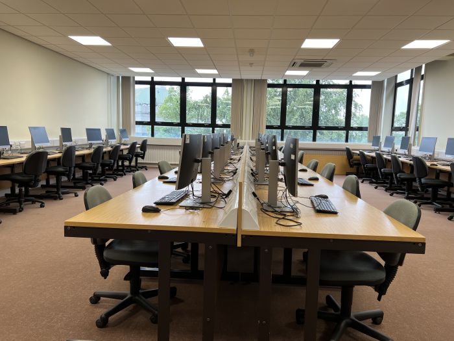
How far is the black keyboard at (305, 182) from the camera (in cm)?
317.2
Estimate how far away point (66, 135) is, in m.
6.523
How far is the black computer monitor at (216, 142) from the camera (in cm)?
294.6
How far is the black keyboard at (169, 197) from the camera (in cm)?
228.1
